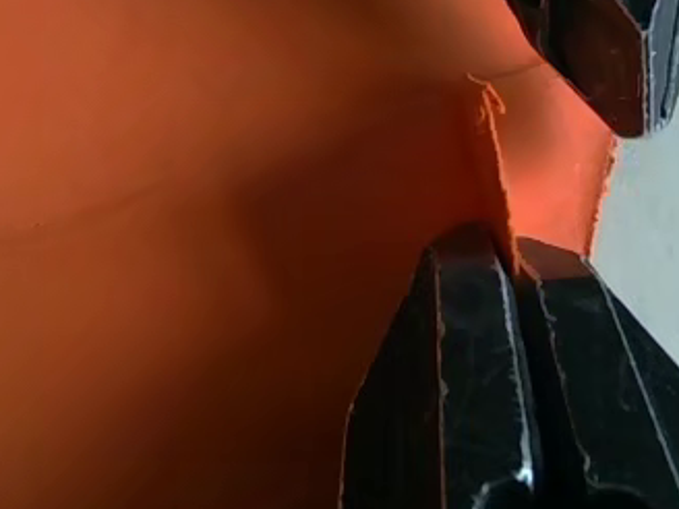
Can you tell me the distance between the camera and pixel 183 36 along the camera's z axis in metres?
0.11

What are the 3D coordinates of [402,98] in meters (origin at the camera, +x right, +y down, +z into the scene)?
(0.009, -0.022, 0.112)

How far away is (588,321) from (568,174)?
0.162ft

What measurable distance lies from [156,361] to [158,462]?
0.01 metres

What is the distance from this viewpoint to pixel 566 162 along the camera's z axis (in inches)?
4.65

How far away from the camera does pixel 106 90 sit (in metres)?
0.11

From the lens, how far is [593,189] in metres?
0.12

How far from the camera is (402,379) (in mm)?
70

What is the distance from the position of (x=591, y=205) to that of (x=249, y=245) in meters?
0.05

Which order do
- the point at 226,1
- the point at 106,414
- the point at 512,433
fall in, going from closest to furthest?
the point at 512,433
the point at 106,414
the point at 226,1

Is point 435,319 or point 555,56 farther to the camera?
point 555,56

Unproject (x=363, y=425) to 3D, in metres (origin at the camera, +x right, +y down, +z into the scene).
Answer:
(0.002, 0.014, 0.070)

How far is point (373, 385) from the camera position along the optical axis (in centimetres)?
7.4

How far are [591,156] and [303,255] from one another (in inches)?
1.93

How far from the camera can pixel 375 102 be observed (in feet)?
0.36

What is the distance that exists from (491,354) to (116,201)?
49 millimetres

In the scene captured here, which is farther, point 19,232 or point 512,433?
point 19,232

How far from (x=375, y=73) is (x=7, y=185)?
5.0cm

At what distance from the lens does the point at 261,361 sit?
0.309ft

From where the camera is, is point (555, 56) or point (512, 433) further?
point (555, 56)

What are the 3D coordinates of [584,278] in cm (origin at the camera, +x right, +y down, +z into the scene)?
(2.5, 0.2, 8.2)

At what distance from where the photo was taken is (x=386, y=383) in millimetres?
72

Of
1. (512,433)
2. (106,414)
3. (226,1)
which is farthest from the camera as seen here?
(226,1)
